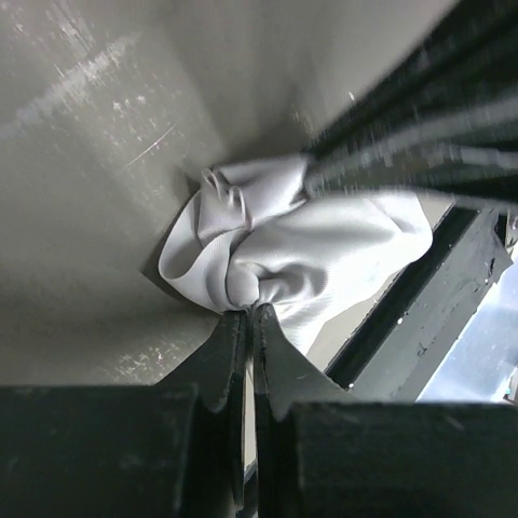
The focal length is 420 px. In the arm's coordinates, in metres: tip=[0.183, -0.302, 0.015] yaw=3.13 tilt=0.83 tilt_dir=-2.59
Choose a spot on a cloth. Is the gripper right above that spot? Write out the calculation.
Cloth: pixel (247, 243)
Going straight down, the gripper lands at: (238, 306)
Error right in the picture ≈ -0.003 m
Error up in the picture ≈ 0.030 m
Picture right, in the arm's axes = (cos(yaw), sin(yaw)) = (cos(3.13), sin(3.13)) = (-1.000, 0.012)
Picture up, in the arm's axes = (-sin(yaw), cos(yaw)) = (-0.012, -1.000)
Move = error right * picture right + error up * picture up = -0.003 * (-1.000, 0.012) + 0.030 * (-0.012, -1.000) = (0.003, -0.030) m
Goal = tip + move = (0.183, -0.302) + (0.003, -0.030) = (0.186, -0.332) m
Distance to move = sqrt(0.003^2 + (-0.030)^2) = 0.030 m
Lined up (within 0.02 m)? 0.030 >= 0.02, so no
